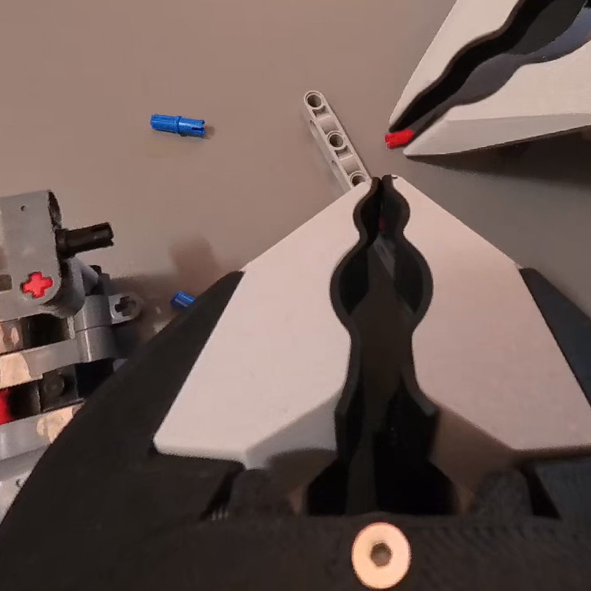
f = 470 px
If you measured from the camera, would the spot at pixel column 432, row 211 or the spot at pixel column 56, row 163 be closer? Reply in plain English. Looking at the spot at pixel column 432, row 211 and the spot at pixel column 56, row 163, the camera sits closer to the spot at pixel column 432, row 211.
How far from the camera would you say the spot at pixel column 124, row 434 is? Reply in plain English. The camera sees the spot at pixel column 124, row 434 at a depth of 7.4 centimeters.
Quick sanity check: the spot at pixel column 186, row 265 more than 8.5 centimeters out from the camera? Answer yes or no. Yes
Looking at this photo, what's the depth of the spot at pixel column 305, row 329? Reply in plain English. The distance from the camera to the spot at pixel column 305, row 329 is 8.4 centimeters.
